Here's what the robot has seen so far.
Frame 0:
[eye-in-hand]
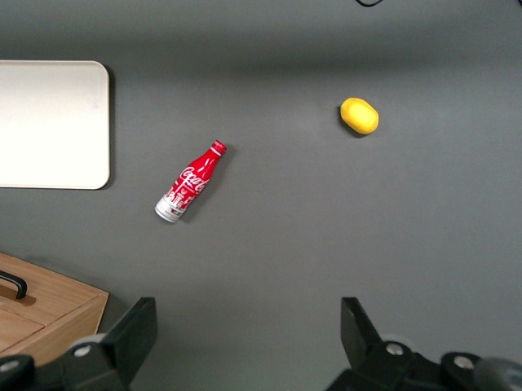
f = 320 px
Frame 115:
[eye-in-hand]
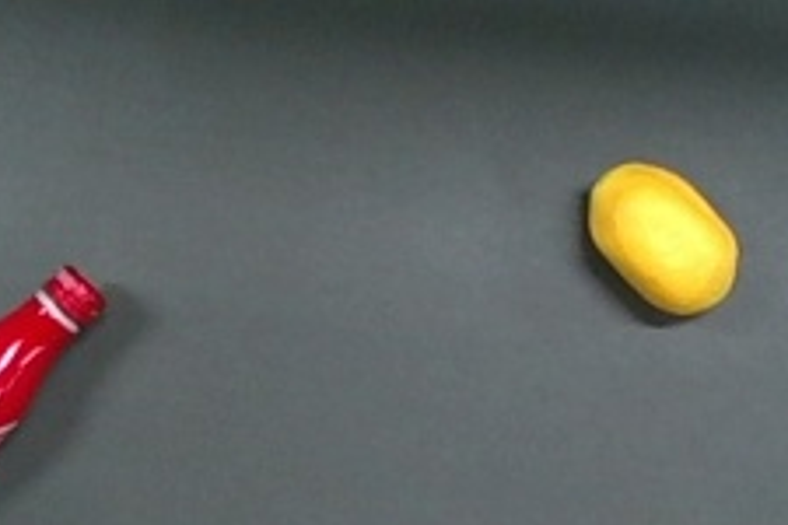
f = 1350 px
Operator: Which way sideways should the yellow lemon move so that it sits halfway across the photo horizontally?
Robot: Left
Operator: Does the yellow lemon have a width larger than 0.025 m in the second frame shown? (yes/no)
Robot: Yes
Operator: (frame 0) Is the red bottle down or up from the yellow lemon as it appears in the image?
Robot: Down
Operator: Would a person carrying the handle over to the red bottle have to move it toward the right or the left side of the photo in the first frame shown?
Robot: Right
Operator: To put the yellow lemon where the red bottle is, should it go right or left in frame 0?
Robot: Left
